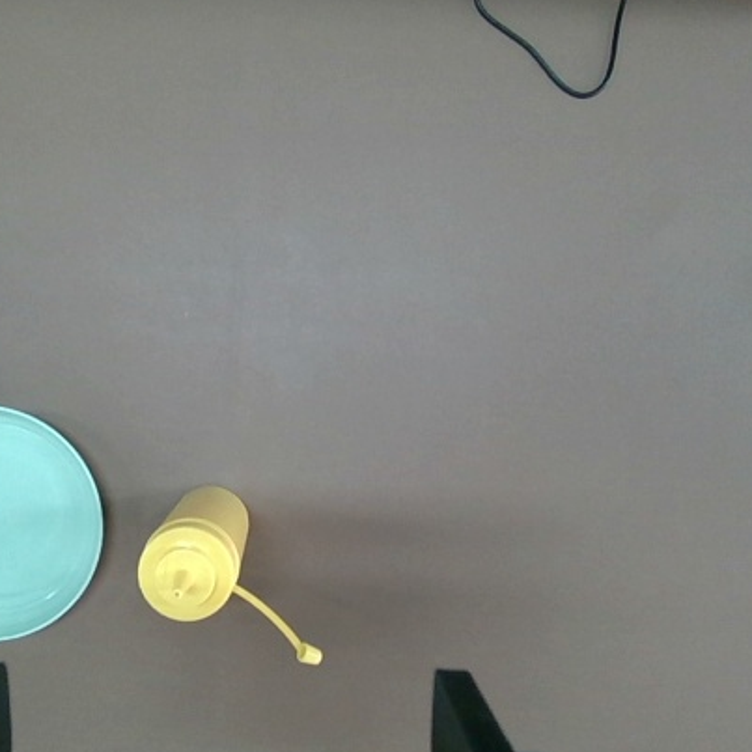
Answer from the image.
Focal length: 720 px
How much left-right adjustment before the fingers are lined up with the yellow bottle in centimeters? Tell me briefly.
For the yellow bottle: 4.0 cm left.
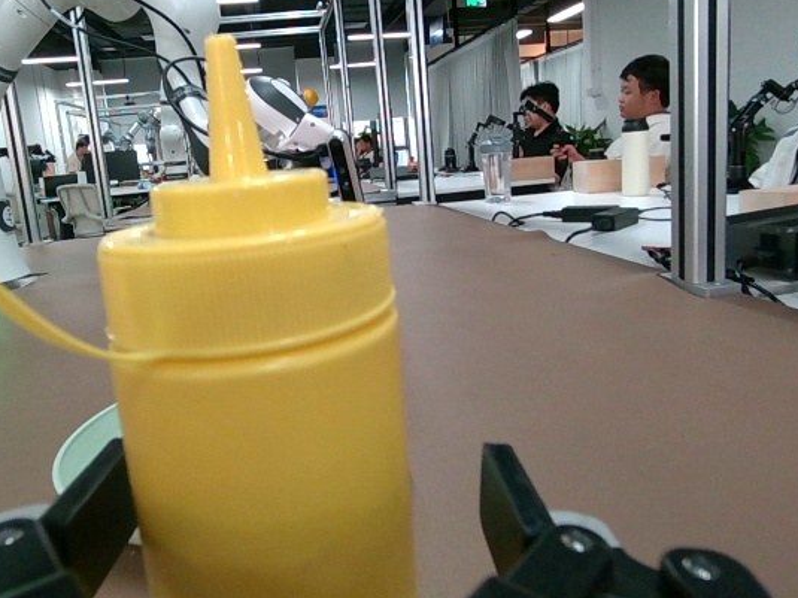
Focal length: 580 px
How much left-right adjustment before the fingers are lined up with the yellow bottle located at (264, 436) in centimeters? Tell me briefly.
For the yellow bottle: 0.6 cm left.
